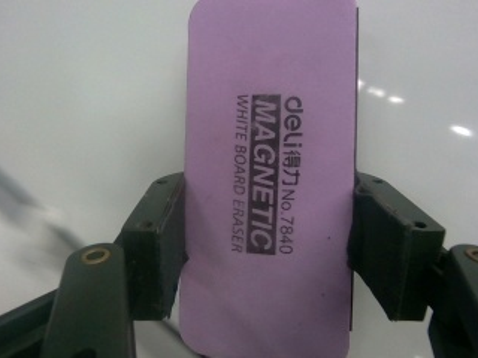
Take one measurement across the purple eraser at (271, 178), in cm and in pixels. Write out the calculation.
Physical size ≈ 4.5 cm
Edge pixels: (185, 176), (352, 180)
Apparent size = √((352 - 185)² + (180 - 176)²) = 167 px
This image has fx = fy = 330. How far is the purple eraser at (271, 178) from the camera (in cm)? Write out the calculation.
Depth = focal length × physical size / apparent size = 330 × 4.5 / 167 = 8.9 cm
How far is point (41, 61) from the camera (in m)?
0.17
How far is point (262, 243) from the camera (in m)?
0.09
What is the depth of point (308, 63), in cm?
8.4
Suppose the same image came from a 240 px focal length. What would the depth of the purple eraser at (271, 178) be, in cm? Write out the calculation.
Depth = focal length × physical size / apparent size = 240 × 4.5 / 167 = 6.5 cm
